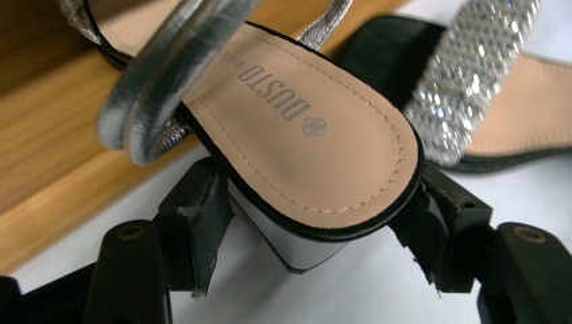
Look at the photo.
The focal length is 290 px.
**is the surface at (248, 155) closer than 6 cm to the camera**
No.

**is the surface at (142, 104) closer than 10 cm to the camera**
Yes.

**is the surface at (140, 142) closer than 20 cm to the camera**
Yes.

